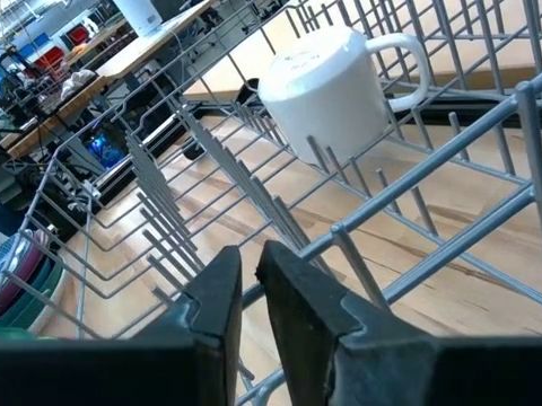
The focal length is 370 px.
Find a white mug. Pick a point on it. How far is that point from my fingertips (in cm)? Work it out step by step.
Where the fingertips would meet: at (256, 265), depth ≈ 10.9 cm
White mug: at (318, 88), depth ≈ 29.4 cm
Ahead = object depth − fingertip depth = 29.4 − 10.9 = 18.5 cm
Right of the fingertips ≈ 6.8 cm
Down from the fingertips ≈ -11.1 cm
Total distance = √(ahead² + right² + down²) = √(18.5² + 6.8² + (-11.1)²) = 22.6 cm
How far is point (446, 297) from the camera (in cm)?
22.8
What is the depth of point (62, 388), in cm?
3.5
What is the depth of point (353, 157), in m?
0.328
